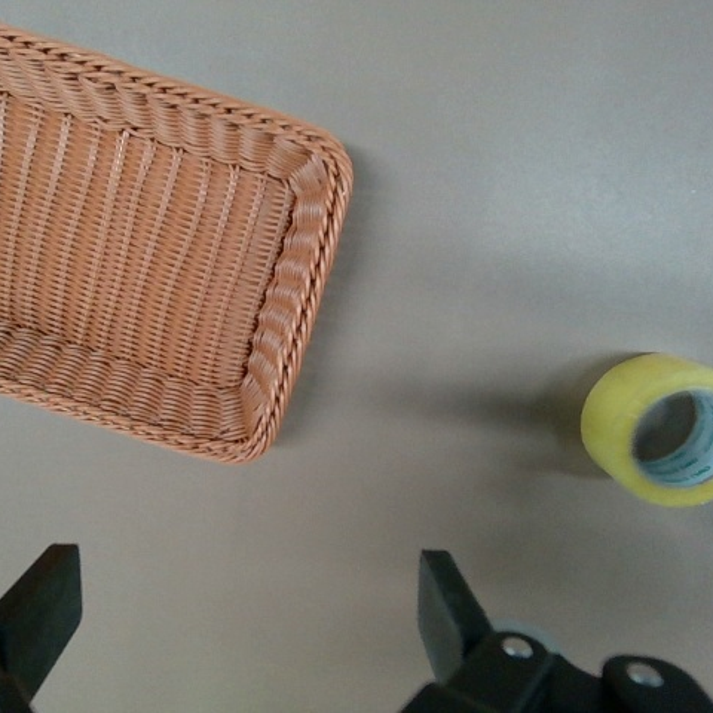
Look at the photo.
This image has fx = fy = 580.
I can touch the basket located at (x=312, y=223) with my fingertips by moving 0.028 m right, 0.139 m up and 0.254 m forward.
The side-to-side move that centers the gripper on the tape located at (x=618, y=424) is 0.262 m right.
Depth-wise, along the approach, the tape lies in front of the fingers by 0.271 m.
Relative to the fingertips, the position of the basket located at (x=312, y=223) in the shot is higher.
